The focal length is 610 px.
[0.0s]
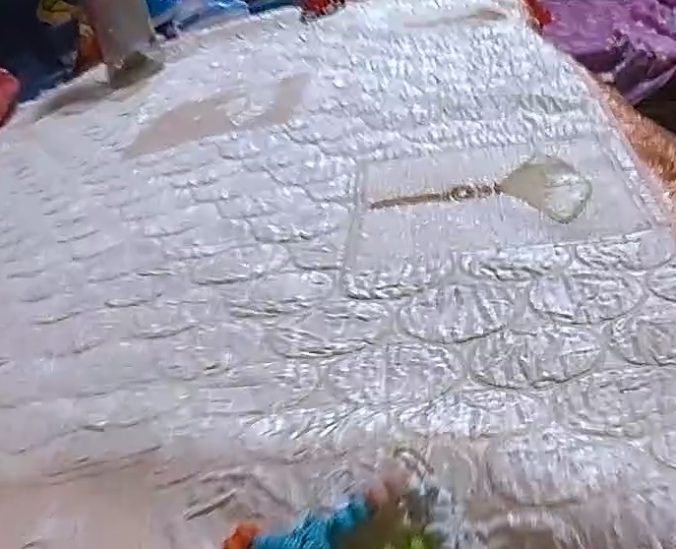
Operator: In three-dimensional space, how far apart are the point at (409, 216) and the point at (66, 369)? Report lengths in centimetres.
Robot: About 16.6 centimetres, straight-line.
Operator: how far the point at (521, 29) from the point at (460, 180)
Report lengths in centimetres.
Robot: Just about 32.4 centimetres.
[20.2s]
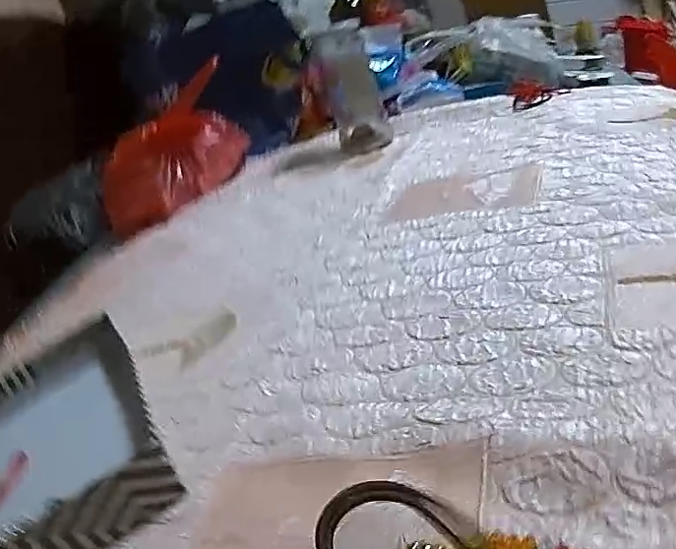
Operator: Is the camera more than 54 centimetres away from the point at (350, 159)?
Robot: Yes
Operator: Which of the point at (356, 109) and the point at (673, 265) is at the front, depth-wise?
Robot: The closer one is the point at (673, 265).
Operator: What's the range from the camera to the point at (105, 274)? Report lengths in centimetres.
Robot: 70.8 centimetres.
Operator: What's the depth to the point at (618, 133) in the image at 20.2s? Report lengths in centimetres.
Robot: Approximately 61.0 centimetres.
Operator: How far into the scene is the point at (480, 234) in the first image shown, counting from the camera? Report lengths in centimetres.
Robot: Somewhere near 25.5 centimetres.
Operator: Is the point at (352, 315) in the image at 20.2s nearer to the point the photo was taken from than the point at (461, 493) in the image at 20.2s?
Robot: No
